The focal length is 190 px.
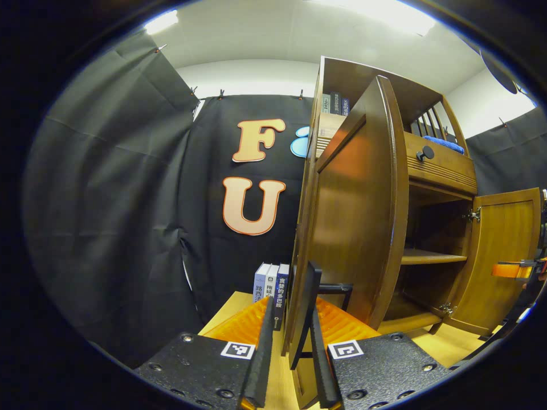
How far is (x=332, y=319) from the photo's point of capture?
3.69 inches

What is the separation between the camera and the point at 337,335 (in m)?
0.07

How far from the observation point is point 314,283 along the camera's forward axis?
0.374 ft

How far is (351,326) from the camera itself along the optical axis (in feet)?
0.27
